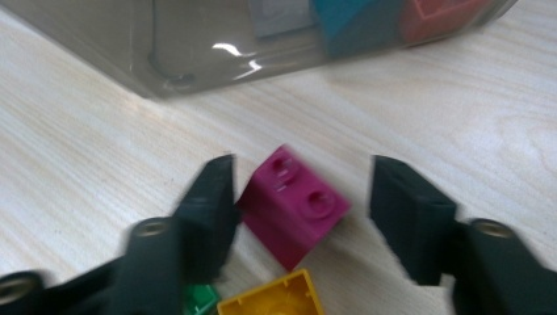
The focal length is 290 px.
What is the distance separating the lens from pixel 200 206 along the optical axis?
0.069m

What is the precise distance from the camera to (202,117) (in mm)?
143

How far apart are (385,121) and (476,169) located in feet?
0.137

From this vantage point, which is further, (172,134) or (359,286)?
(172,134)

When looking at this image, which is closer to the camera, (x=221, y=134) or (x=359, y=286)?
(x=359, y=286)

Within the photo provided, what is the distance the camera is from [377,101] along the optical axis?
13.3 cm

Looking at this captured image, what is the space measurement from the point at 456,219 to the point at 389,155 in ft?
0.201

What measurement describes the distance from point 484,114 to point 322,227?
0.310 feet

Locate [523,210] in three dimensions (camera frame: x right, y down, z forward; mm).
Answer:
(96, 21, 111)

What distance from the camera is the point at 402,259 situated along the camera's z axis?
7.5 cm

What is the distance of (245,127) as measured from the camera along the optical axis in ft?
0.453

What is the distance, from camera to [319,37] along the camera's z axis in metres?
0.142

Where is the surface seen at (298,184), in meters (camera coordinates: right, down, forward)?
(0.006, 0.008, 0.086)

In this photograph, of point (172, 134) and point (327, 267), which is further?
point (172, 134)

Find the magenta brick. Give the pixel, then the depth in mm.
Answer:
(293,208), 90 mm

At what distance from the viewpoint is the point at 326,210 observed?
8.6cm

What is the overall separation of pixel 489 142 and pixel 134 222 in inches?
6.32

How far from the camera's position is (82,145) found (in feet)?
0.483
